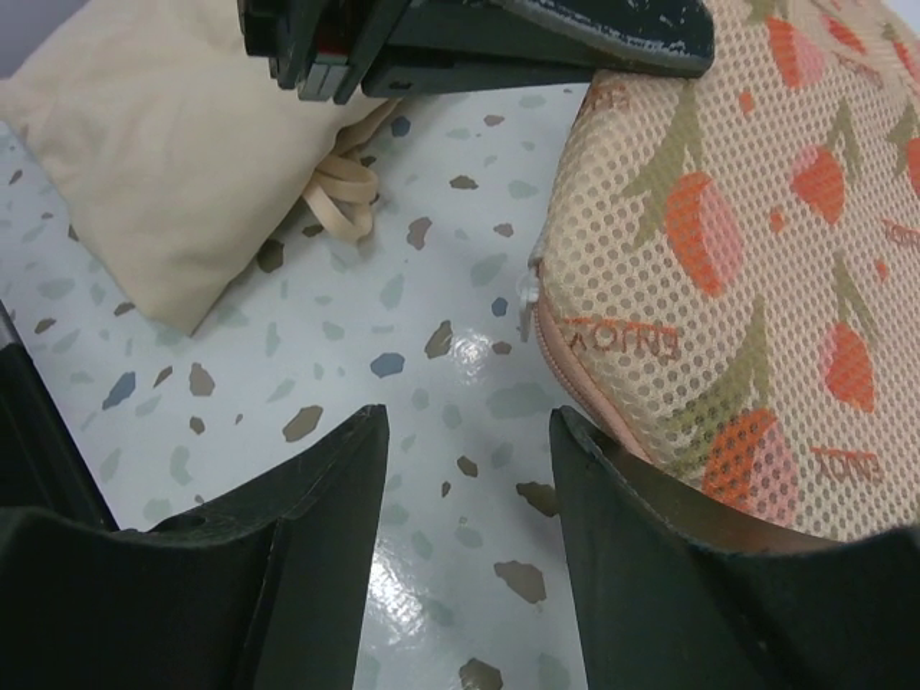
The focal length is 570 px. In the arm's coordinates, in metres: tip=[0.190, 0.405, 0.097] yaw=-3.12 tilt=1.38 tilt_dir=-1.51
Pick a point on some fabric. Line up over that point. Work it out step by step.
Fabric: at (729, 262)
Spot straight below the gripper: (511, 499)
Error right in the picture ≈ 0.067 m
Error up in the picture ≈ 0.026 m
Picture right, in the arm's axes = (cos(yaw), sin(yaw)) = (cos(-3.12), sin(-3.12)) = (-1.000, -0.022)
Picture up, in the arm's axes = (-sin(yaw), cos(yaw)) = (0.022, -1.000)
Move = error right × picture right + error up × picture up = 0.067 × (-1.000, -0.022) + 0.026 × (0.022, -1.000) = (-0.066, -0.027) m
New position = tip + move = (0.190, 0.405) + (-0.066, -0.027) = (0.124, 0.378) m
Distance to move = √((-0.066)² + (-0.027)²) = 0.071 m
Lined up already (within 0.02 m)? 0.071 ≥ 0.02, so no
